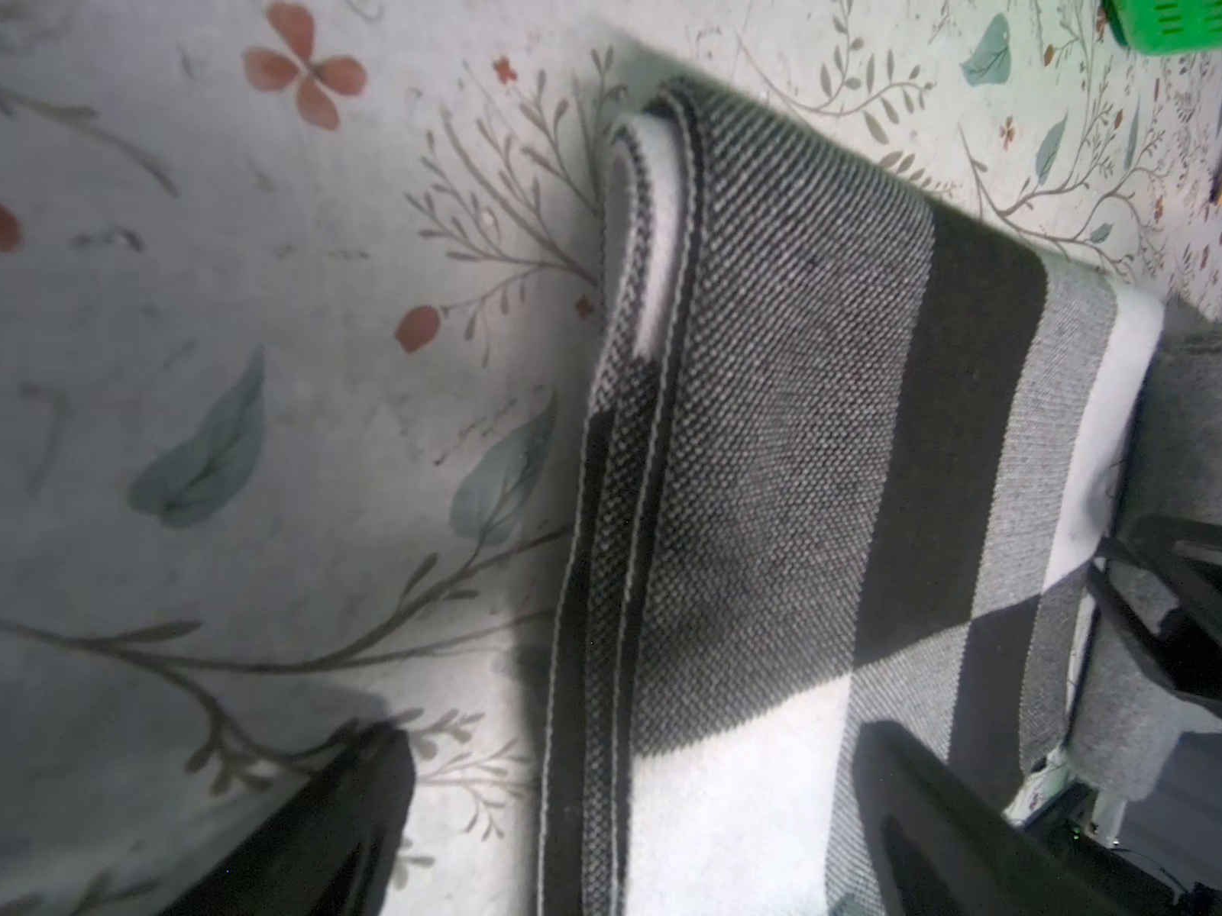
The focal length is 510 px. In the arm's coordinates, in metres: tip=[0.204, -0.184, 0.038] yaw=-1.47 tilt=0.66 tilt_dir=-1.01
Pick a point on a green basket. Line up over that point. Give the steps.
Green basket: pixel (1180, 30)
Where the gripper would land: (620, 738)
Offset right in the picture ≈ 0.257 m
Offset up in the picture ≈ 0.180 m
Picture right, in the arm's axes = (cos(yaw), sin(yaw)) = (cos(-1.47), sin(-1.47)) = (0.101, -0.995)
Picture up, in the arm's axes = (-sin(yaw), cos(yaw)) = (0.995, 0.101)
Move = offset right × picture right + offset up × picture up = 0.257 × (0.101, -0.995) + 0.180 × (0.995, 0.101) = (0.205, -0.238) m
Target = tip + move = (0.204, -0.184) + (0.205, -0.238) = (0.409, -0.422) m
Distance to move = √(0.205² + (-0.238)²) = 0.314 m
Lined up before the move (within 0.02 m)? 0.314 ≥ 0.02, so no
